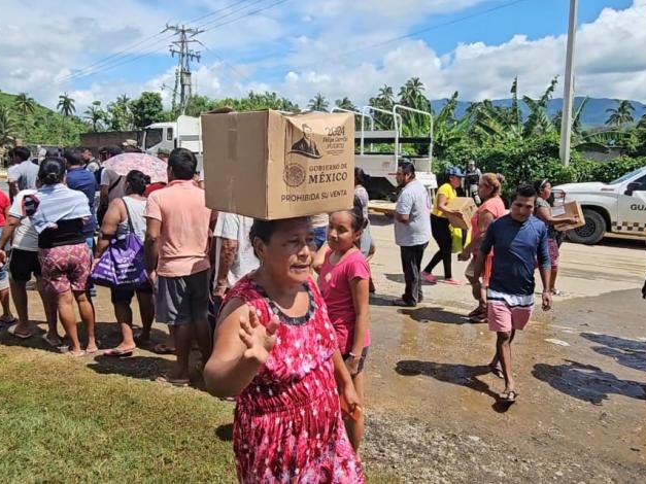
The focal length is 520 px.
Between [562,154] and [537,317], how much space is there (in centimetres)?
1107

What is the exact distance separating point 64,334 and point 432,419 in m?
3.80

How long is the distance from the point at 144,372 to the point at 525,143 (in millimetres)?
15588

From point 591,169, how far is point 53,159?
15013 mm

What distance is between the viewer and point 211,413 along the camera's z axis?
3.60 meters

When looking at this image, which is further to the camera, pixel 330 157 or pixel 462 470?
pixel 462 470

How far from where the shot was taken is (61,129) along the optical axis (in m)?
77.6

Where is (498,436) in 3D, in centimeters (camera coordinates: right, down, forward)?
(121, 134, 357)

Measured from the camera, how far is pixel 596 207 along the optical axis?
37.2 ft

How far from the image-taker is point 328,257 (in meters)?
3.16

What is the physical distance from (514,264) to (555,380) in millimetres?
1240

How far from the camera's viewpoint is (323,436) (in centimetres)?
185

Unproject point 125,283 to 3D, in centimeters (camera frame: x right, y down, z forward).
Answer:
(-172, 36, 455)

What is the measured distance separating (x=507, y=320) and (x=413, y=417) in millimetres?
1050

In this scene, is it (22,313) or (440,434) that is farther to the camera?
(22,313)

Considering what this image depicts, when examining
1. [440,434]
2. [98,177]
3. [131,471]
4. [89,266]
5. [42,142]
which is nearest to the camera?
[131,471]

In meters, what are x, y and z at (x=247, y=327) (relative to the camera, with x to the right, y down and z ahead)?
(-0.22, 0.25, 1.52)

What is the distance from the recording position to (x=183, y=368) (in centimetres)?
422

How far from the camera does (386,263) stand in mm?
9105

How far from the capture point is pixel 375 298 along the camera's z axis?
6989 mm

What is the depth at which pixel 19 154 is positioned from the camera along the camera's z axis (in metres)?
6.60

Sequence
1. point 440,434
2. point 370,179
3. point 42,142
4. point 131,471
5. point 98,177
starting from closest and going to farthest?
point 131,471
point 440,434
point 98,177
point 370,179
point 42,142

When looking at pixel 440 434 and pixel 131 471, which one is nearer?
pixel 131 471
